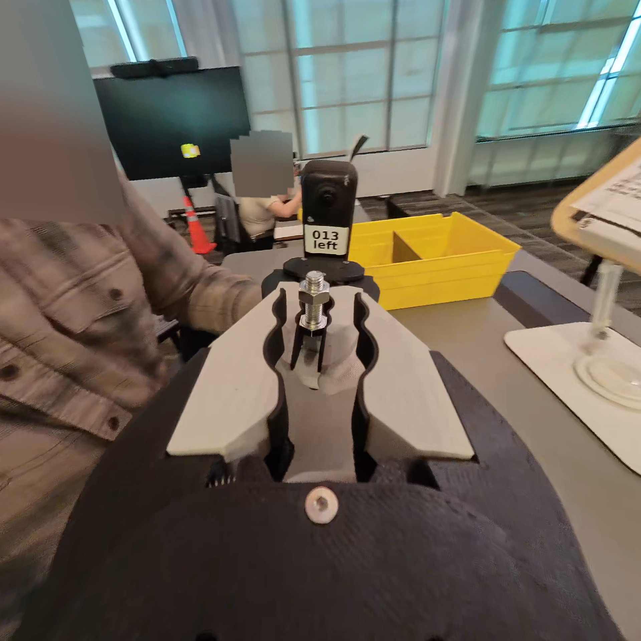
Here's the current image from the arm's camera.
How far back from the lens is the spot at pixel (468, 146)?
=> 4.44 metres
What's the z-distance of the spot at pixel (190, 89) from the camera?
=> 2.88 metres
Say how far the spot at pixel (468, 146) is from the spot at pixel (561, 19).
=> 1.71 metres
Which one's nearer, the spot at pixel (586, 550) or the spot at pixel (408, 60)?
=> the spot at pixel (586, 550)
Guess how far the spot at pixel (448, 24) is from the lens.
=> 3.82 metres
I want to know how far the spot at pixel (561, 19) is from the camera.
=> 3.72 metres
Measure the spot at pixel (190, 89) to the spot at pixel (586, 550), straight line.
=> 4.10 metres
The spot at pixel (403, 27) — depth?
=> 3.85 metres
